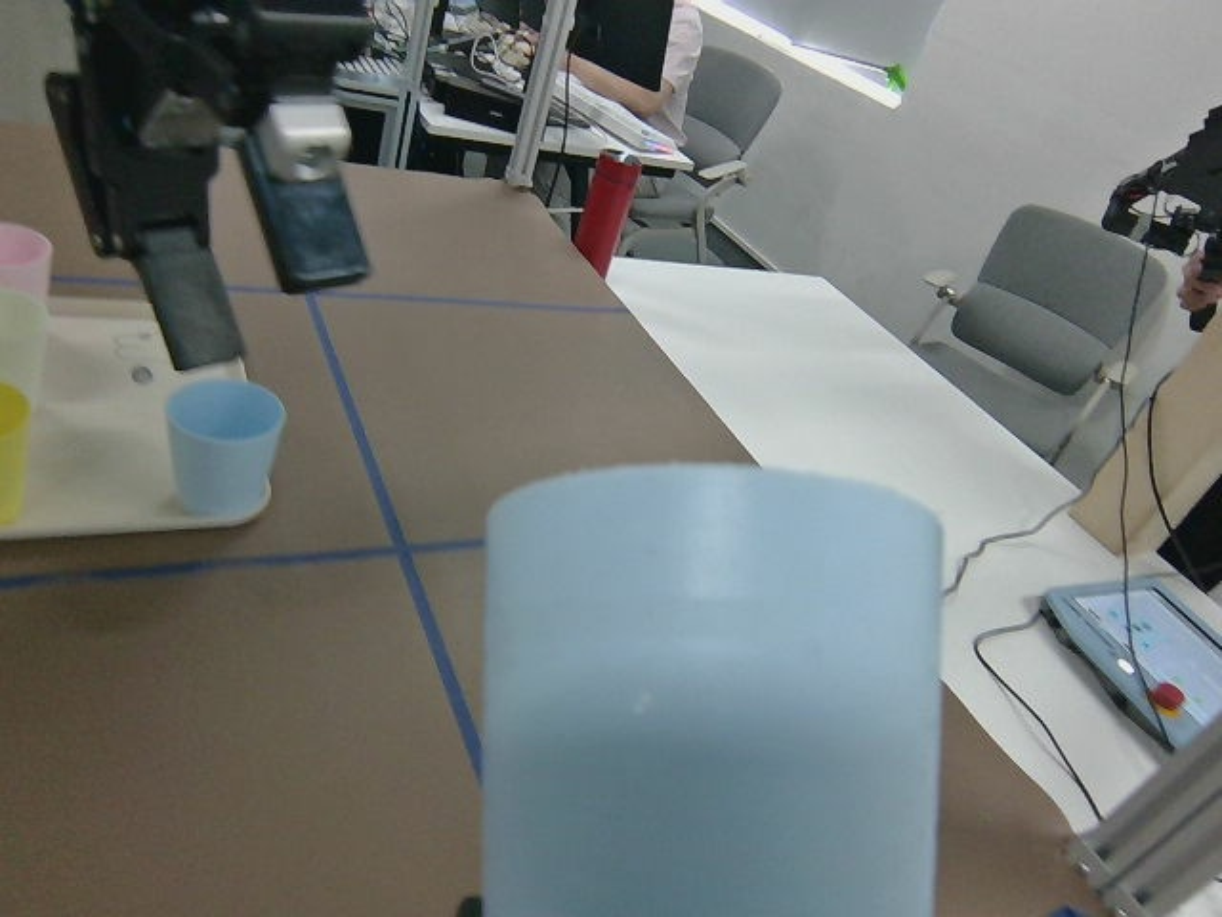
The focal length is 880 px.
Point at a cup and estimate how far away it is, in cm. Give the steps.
Location: (226, 421)
Opposite edges: (226, 381), (226, 516)
Span in pixels = 516 − 381 = 135 px
Real span ≈ 9.7 cm
Distance from the camera = focal length × real span / span in pixels = 880 × 9.7 / 135 = 63.2 cm
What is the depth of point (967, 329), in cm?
260.0
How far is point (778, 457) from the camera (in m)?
1.165
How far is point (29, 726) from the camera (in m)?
0.477
